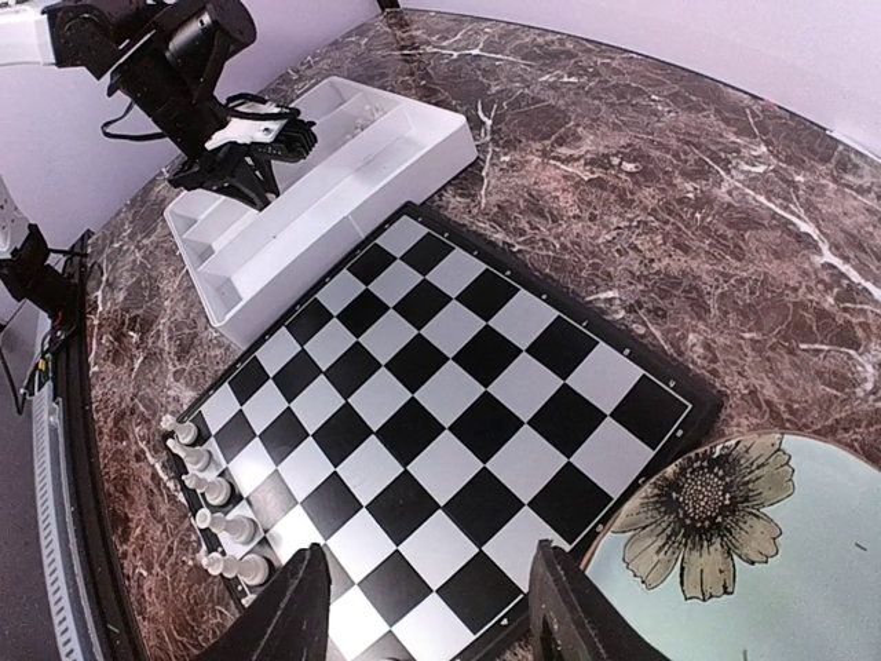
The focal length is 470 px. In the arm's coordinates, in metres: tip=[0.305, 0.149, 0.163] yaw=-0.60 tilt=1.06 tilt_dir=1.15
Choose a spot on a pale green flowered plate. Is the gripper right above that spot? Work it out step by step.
Pale green flowered plate: pixel (741, 557)
Where the gripper would land: (517, 590)
Error right in the picture: about 0.113 m
Error up in the picture: about -0.001 m
Picture right, in the arm's axes = (cos(yaw), sin(yaw)) = (cos(-0.60), sin(-0.60)) = (0.825, -0.565)
Picture up, in the arm's axes = (-sin(yaw), cos(yaw)) = (0.565, 0.825)
Move = error right * picture right + error up * picture up = 0.113 * (0.825, -0.565) + (-0.001) * (0.565, 0.825) = (0.093, -0.065) m
Target = tip + move = (0.305, 0.149) + (0.093, -0.065) = (0.398, 0.084) m
Length of the move = sqrt(0.093^2 + (-0.065)^2) = 0.113 m
Lined up (within 0.02 m)? 0.113 >= 0.02, so no
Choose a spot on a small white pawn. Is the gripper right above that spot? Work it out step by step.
Small white pawn: pixel (185, 430)
Where the gripper would land: (517, 590)
Error right in the picture: about -0.236 m
Error up in the picture: about 0.106 m
Picture right, in the arm's axes = (cos(yaw), sin(yaw)) = (cos(-0.60), sin(-0.60)) = (0.825, -0.565)
Picture up, in the arm's axes = (-sin(yaw), cos(yaw)) = (0.565, 0.825)
Move = error right * picture right + error up * picture up = -0.236 * (0.825, -0.565) + 0.106 * (0.565, 0.825) = (-0.135, 0.221) m
Target = tip + move = (0.305, 0.149) + (-0.135, 0.221) = (0.170, 0.370) m
Length of the move = sqrt((-0.135)^2 + 0.221^2) = 0.259 m
Lined up (within 0.02 m)? 0.259 >= 0.02, so no
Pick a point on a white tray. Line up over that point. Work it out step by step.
White tray: pixel (390, 148)
Where the gripper would land: (517, 590)
Error right in the picture: about -0.089 m
Error up in the picture: about 0.397 m
Picture right, in the arm's axes = (cos(yaw), sin(yaw)) = (cos(-0.60), sin(-0.60)) = (0.825, -0.565)
Picture up, in the arm's axes = (-sin(yaw), cos(yaw)) = (0.565, 0.825)
Move = error right * picture right + error up * picture up = -0.089 * (0.825, -0.565) + 0.397 * (0.565, 0.825) = (0.151, 0.378) m
Target = tip + move = (0.305, 0.149) + (0.151, 0.378) = (0.456, 0.527) m
Length of the move = sqrt(0.151^2 + 0.378^2) = 0.407 m
Lined up before moving (within 0.02 m)? 0.407 >= 0.02, so no
